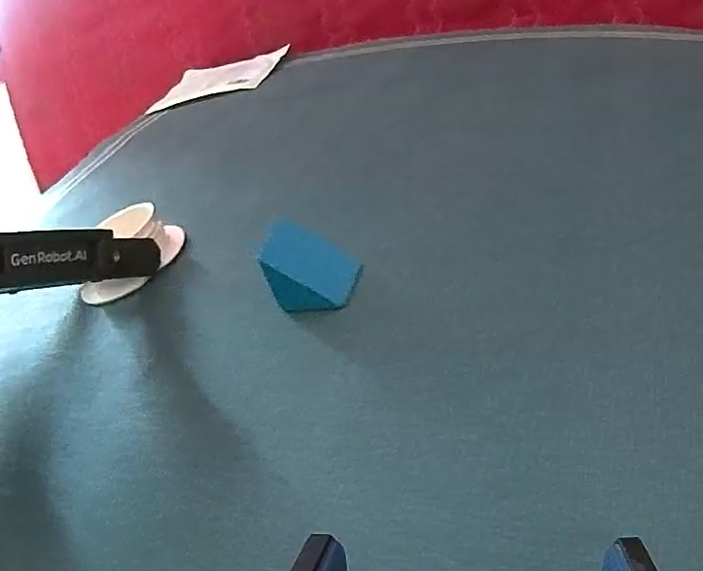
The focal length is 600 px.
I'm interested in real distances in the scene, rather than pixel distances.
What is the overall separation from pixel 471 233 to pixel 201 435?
13.5cm

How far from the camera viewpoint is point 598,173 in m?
0.269

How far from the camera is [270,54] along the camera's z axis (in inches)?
25.23

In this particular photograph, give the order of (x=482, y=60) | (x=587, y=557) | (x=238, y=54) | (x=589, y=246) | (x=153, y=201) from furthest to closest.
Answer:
(x=238, y=54) > (x=482, y=60) > (x=153, y=201) > (x=589, y=246) > (x=587, y=557)

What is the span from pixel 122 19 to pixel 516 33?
518mm

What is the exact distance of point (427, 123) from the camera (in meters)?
0.367

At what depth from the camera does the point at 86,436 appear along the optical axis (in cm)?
21.5

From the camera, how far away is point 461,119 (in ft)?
1.184

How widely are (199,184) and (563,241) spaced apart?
248 mm

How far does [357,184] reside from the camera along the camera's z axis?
1.041ft

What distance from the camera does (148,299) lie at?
28.5 cm

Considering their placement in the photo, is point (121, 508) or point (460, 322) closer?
point (121, 508)

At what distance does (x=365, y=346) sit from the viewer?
0.686 feet

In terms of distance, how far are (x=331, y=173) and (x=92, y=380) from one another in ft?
0.564

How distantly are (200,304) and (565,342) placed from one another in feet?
0.521

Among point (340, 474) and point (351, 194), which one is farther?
point (351, 194)

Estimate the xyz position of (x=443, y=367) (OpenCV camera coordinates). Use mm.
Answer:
(30, 26, 190)

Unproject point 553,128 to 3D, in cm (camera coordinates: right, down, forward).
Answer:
(11.0, -9.2, 32.0)

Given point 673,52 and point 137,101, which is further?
point 137,101

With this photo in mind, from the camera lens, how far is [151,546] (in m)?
0.164

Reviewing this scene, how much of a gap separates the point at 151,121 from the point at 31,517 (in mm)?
482

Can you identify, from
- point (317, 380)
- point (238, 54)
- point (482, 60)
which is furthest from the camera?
point (238, 54)

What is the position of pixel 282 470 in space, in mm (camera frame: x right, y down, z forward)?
(-22, 54, 174)
